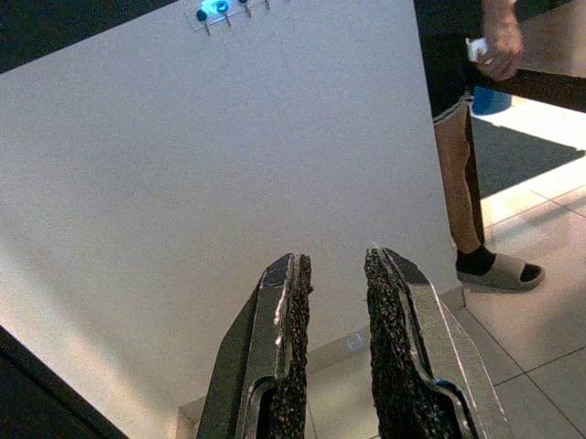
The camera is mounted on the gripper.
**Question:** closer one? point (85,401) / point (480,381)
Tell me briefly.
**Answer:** Point (480,381), by the look of it.

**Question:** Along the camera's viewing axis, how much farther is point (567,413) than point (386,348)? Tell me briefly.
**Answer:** 769 mm, approximately.

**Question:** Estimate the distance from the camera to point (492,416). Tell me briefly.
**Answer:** Around 60 mm.

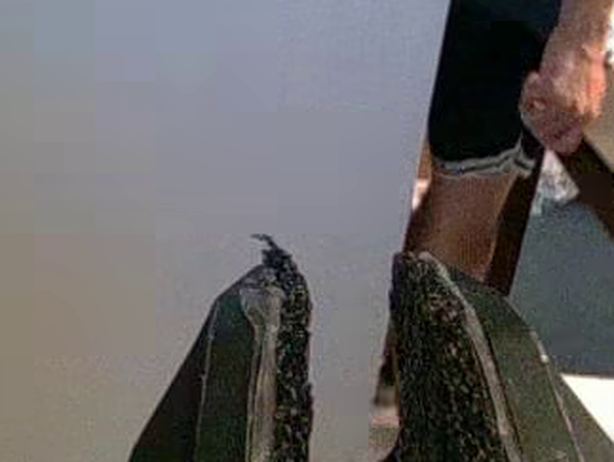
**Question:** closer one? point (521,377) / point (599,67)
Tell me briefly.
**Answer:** Point (521,377), by the look of it.

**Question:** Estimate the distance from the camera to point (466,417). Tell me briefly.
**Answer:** Around 79 mm.

